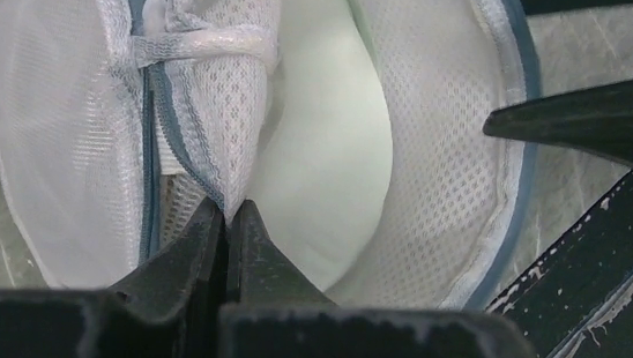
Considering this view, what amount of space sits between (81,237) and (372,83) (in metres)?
0.133

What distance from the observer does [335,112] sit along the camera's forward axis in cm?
21.1

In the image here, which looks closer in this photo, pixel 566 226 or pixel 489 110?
pixel 489 110

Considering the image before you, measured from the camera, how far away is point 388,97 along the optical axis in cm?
22.0

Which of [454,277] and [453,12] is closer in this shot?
[453,12]

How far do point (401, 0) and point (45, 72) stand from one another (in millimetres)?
130

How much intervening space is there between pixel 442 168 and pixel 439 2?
2.62 inches

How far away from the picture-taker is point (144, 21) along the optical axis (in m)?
0.125

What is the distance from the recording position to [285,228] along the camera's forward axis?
193 mm

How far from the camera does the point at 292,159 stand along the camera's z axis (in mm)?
197

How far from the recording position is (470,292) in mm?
197

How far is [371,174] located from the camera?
8.66 inches

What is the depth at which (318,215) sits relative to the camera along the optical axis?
0.672 feet

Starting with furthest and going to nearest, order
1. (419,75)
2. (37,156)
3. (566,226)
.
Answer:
1. (566,226)
2. (419,75)
3. (37,156)

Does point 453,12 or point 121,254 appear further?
point 453,12

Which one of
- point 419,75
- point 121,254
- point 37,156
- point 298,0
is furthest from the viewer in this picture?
point 419,75

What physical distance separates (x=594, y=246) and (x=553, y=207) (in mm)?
48

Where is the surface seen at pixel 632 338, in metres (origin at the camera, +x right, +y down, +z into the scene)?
(0.236, 0.120, 0.414)

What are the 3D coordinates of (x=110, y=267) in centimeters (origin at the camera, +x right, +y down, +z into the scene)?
(-6.3, 2.7, 14.8)

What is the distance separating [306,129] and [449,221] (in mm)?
68

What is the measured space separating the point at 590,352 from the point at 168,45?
39.6cm

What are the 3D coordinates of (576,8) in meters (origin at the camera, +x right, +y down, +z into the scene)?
(0.088, -0.058, 0.178)

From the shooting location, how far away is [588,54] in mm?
394
